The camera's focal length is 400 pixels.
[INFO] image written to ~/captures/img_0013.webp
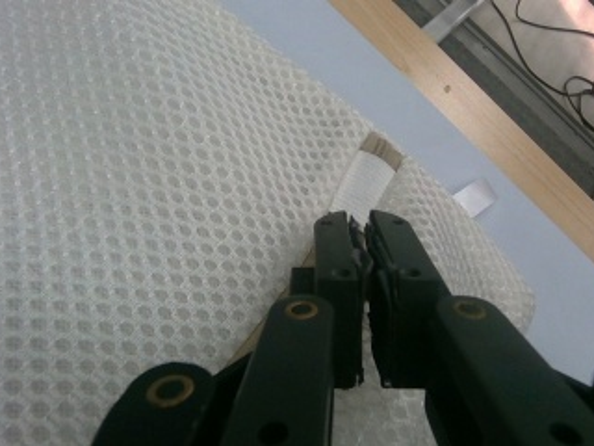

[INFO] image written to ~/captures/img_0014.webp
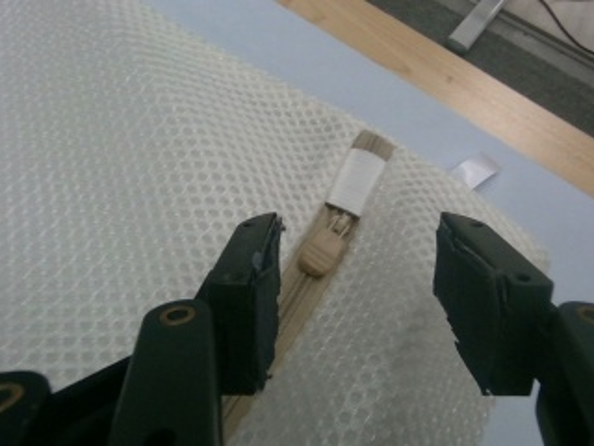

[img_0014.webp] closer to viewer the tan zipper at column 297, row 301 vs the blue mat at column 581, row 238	the tan zipper
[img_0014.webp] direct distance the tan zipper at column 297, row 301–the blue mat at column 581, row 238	118 mm
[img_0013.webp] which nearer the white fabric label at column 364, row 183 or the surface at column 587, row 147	the white fabric label at column 364, row 183
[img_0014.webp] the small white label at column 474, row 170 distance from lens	155 mm
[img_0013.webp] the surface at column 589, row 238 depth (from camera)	199 mm
